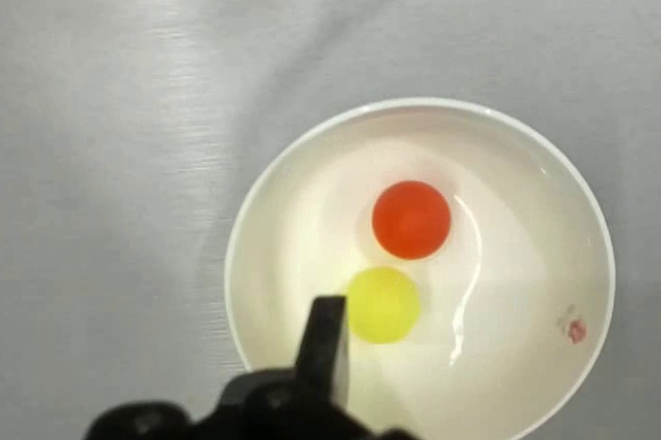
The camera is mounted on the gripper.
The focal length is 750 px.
Guess how far the bowl at (464, 384) is from the lens. (Unit: cm)
Around 39.8 cm.
width of the orange ball at (410, 213), in cm?
About 3.9 cm, judging by the image.
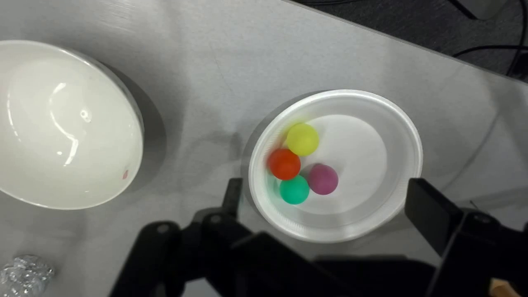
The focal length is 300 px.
Guess how far the orange ball at (283, 160) is from the lens. (Unit: cm)
Around 37.4 cm.
width of the purple ball at (323, 180), in cm?
About 3.9 cm, judging by the image.
